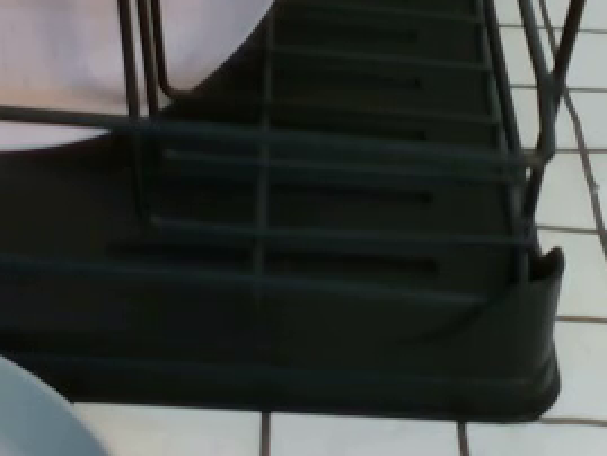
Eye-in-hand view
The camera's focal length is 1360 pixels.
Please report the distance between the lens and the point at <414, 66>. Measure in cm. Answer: The point at <414, 66> sits about 49.6 cm away.
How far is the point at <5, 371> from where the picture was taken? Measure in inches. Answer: 13.6 in.
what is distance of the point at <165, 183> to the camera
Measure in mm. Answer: Close to 435 mm.
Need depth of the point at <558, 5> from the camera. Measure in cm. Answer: Roughly 55.0 cm from the viewpoint.
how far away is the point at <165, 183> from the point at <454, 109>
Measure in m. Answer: About 0.112 m apart.
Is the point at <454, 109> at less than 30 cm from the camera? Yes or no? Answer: No
